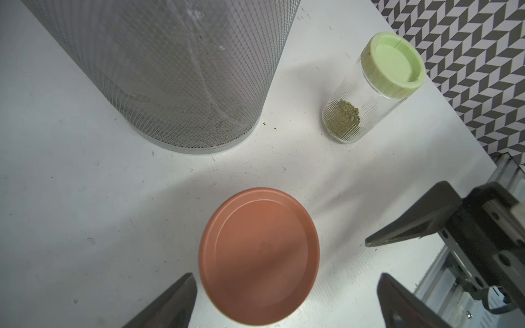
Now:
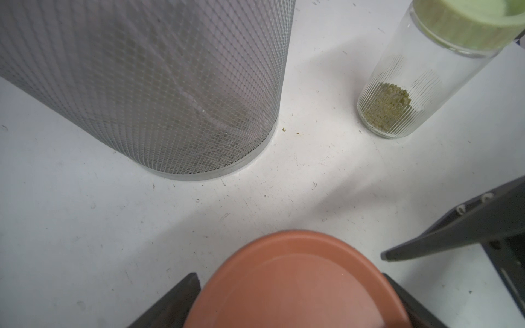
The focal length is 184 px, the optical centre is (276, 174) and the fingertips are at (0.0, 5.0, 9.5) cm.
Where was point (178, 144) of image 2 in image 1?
[191, 124]
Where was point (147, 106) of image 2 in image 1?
[178, 94]
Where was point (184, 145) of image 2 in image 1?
[195, 125]
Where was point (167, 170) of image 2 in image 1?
[171, 142]
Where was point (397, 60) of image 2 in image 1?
[353, 86]
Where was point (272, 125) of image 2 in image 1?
[256, 119]
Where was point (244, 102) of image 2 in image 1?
[242, 101]
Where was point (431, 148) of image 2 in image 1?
[369, 154]
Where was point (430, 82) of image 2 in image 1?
[370, 107]
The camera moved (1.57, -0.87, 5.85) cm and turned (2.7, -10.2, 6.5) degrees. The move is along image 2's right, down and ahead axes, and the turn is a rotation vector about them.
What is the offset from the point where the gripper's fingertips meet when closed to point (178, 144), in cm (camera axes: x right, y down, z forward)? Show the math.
Same point in image 1: (191, 124)
Lens distortion: small
Without the rotation = (191, 124) rotated by (-2.7, 10.2, -6.5) degrees = (225, 143)
Parallax in x = 225 − 178 = 47 px
Pixels from centre = 225 − 276 = -51 px
Depth = (focal length × move right − pixels from centre × move ahead) ÷ parallax = (184 × 1.57 − (-51) × 5.85) ÷ 47 = (288.88 − (-298.35)) ÷ 47 = 587.23 ÷ 47 = 12.5 cm
Right of the camera = (x − centre x) × depth ÷ focal length = (178 − 276) × 12.5 ÷ 184 = -6.7 cm
Down from the camera = (y − centre y) × depth ÷ focal length = (144 − 174) × 12.5 ÷ 184 = -2.0 cm
Offset = (right, down, depth) − fingertips = (-6.7, -2.0, 12.5) − (0.0, 5.0, 9.5) = (-6.7, -7.0, 3.0) cm
Between the fingers? no
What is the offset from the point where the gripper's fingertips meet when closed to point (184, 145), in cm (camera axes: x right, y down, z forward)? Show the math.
Same point in image 1: (195, 125)
Lens distortion: small
Without the rotation = (195, 125) rotated by (-2.7, 10.2, -6.5) degrees = (228, 144)
Parallax in x = 228 − 184 = 44 px
Pixels from centre = 228 − 276 = -48 px
Depth = (focal length × move right − pixels from centre × move ahead) ÷ parallax = (184 × 1.57 − (-48) × 5.85) ÷ 44 = (288.88 − (-280.8)) ÷ 44 = 569.68 ÷ 44 = 12.9 cm
Right of the camera = (x − centre x) × depth ÷ focal length = (184 − 276) × 12.9 ÷ 184 = -6.5 cm
Down from the camera = (y − centre y) × depth ÷ focal length = (145 − 174) × 12.9 ÷ 184 = -2.0 cm
Offset = (right, down, depth) − fingertips = (-6.5, -2.0, 12.9) − (0.0, 5.0, 9.5) = (-6.5, -7.0, 3.4) cm
Between the fingers? no
